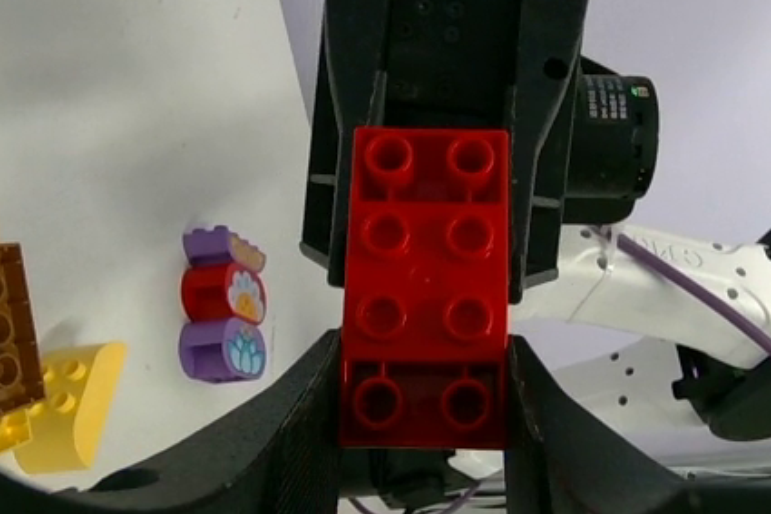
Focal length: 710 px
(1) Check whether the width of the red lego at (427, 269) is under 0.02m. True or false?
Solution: false
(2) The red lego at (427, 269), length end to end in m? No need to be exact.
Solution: Approximately 0.06m.
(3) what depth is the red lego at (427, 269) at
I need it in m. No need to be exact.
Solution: I'd estimate 0.13m.
